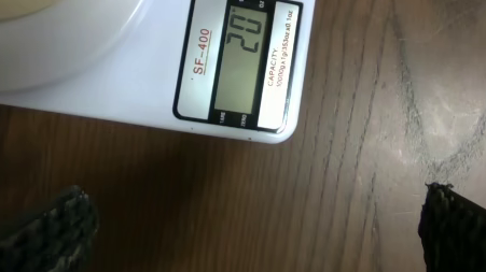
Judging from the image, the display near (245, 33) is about 5 cm long.
